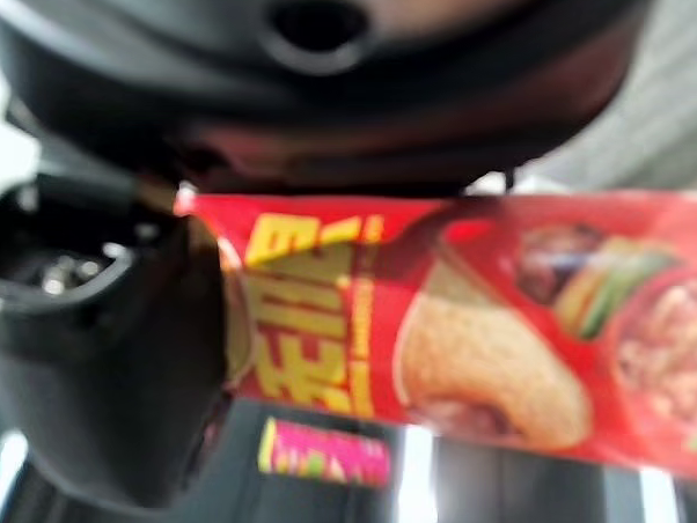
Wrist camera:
Would you say the surface at (x=102, y=437) sits under 0.1 m away from the camera? (yes/no)
Yes.
What distance separates the surface at (x=375, y=210) from the camera?
0.083 m.
How far does the surface at (x=527, y=216) lie from the point of view of this shot?
0.077 m.
Camera distance of the surface at (x=595, y=260)?
0.072 m.
